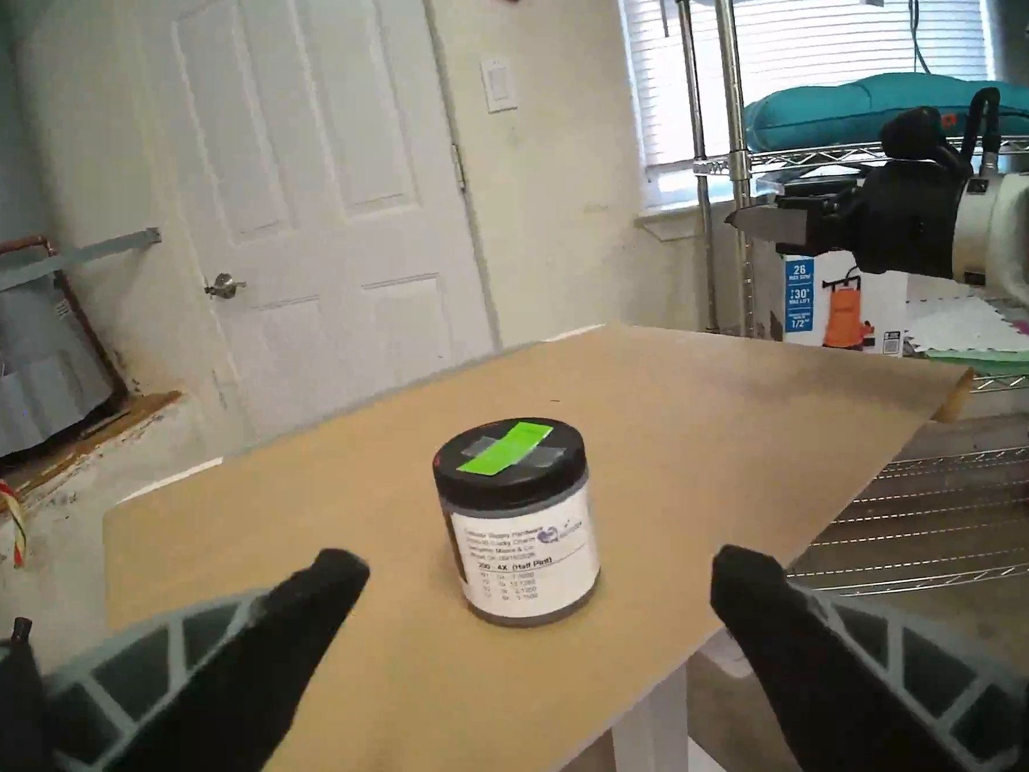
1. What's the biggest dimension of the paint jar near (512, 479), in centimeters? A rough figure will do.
The longest visible dimension of the paint jar near (512, 479) is 10 cm.
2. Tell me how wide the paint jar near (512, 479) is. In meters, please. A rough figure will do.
From the image, the width of the paint jar near (512, 479) is estimated at 0.07 m.
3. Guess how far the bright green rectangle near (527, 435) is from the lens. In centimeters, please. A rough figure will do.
In camera coordinates, the bright green rectangle near (527, 435) has a depth of 27 cm.
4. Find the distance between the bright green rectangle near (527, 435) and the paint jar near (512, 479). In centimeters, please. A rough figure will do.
The 3D distance between the bright green rectangle near (527, 435) and the paint jar near (512, 479) comes to 4 cm.
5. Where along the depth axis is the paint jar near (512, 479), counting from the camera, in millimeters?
The distance from the camera to the paint jar near (512, 479) is 238 mm.
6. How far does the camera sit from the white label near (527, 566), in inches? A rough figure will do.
The camera sees the white label near (527, 566) at a depth of 10 in.
